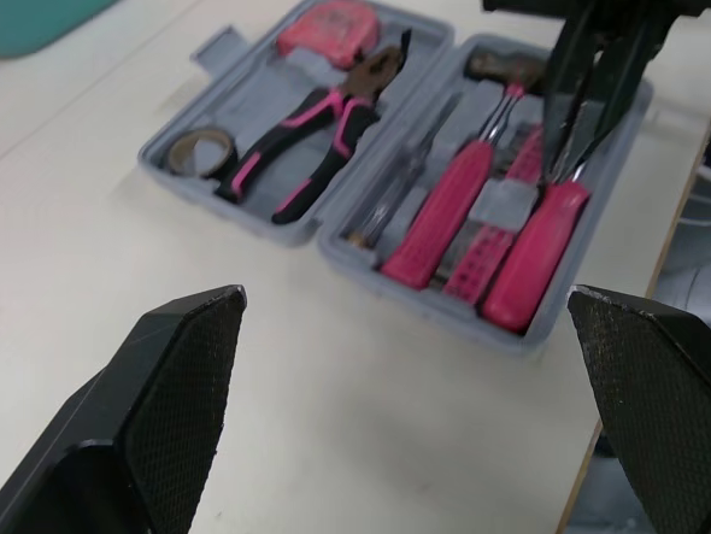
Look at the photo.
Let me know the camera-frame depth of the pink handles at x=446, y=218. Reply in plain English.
Close to 242 mm.
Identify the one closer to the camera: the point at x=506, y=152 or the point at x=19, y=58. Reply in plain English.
The closer one is the point at x=506, y=152.
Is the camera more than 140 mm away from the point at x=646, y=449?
Nope.
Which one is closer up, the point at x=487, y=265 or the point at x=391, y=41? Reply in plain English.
The point at x=487, y=265 is closer to the camera.
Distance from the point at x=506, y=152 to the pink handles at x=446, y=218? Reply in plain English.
It's about 62 mm.
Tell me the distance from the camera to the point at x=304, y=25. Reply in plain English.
I'd estimate 332 mm.
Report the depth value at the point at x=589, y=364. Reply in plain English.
I'd estimate 94 mm.
